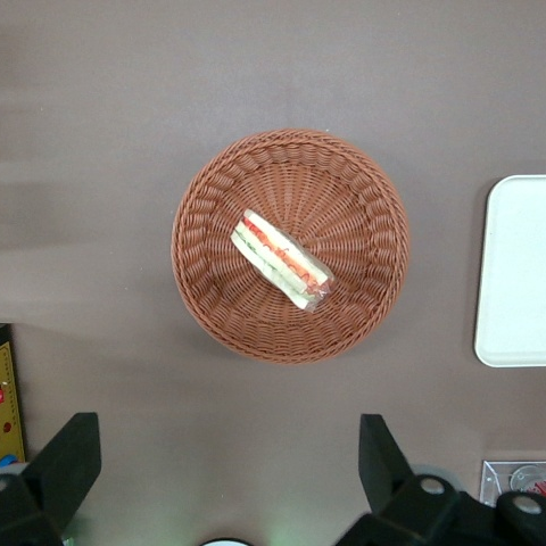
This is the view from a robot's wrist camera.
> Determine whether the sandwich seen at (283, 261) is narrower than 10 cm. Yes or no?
yes
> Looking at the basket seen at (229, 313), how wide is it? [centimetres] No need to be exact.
29 cm
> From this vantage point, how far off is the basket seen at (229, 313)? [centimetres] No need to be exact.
60 cm
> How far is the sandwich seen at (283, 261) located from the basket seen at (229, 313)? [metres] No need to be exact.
0.13 m
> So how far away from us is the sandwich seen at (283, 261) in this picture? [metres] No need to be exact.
0.50 m
